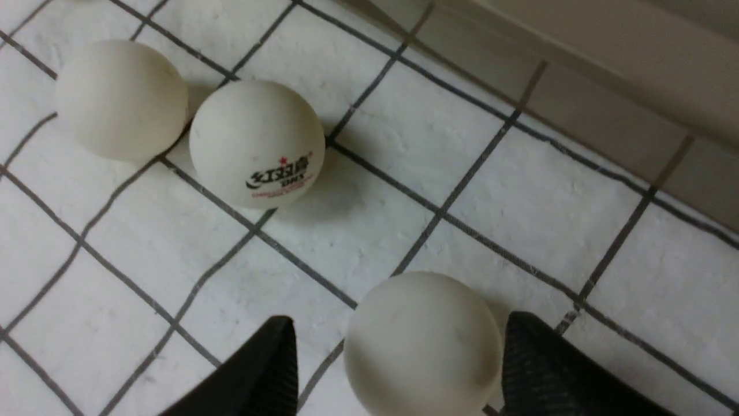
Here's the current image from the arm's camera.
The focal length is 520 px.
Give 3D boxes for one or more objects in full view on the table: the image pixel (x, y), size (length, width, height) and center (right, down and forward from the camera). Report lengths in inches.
- white ping pong ball: [254, 144]; [1.4, 1.3, 1.5]; [-1.2, -0.6, 6.5] in
- white ping pong ball: [119, 99]; [1.5, 1.2, 1.5]; [-3.1, -1.3, 7.1] in

